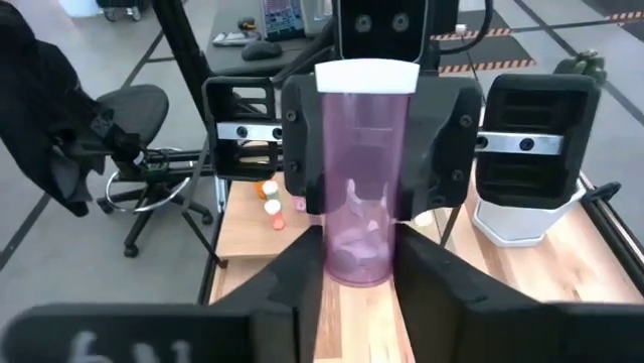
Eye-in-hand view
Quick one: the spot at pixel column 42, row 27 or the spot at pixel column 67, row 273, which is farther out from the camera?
The spot at pixel column 42, row 27.
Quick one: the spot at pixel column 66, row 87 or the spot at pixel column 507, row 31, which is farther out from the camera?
The spot at pixel column 507, row 31.
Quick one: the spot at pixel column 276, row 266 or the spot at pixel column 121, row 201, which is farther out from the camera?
The spot at pixel column 121, row 201.
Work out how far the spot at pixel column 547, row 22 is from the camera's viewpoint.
~9.5 ft.
